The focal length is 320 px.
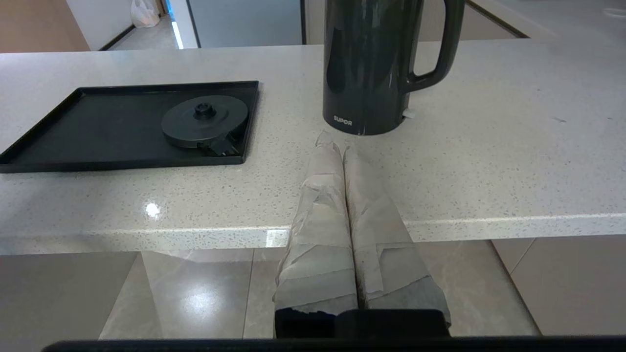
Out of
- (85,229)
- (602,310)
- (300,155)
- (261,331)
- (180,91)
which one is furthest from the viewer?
(261,331)

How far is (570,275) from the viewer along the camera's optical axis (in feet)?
3.055

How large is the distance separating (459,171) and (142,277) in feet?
4.369

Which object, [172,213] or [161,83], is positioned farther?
[161,83]

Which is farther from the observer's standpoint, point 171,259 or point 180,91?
point 171,259

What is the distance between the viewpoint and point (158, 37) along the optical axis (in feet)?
11.525

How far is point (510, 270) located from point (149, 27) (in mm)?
4300

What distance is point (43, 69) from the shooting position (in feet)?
2.151

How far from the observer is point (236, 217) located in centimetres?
36.5

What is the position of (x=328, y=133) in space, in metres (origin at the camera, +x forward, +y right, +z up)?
(0.481, 0.021, 0.067)

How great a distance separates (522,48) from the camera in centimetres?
71.6

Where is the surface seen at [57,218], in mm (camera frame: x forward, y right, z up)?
(361, -297, -48)

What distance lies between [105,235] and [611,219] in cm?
59.3

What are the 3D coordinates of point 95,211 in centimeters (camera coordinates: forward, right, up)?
(37.0, -25.9, -4.0)

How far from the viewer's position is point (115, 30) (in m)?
3.281

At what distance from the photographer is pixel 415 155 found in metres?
0.447

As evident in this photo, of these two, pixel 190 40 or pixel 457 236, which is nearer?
pixel 457 236

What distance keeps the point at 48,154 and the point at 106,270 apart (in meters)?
0.938

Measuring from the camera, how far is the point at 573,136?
483mm

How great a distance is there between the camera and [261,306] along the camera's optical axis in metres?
1.222

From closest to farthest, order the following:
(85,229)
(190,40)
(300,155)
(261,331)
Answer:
(85,229)
(300,155)
(261,331)
(190,40)

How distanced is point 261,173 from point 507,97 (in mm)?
466

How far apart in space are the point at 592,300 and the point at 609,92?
2.028 feet
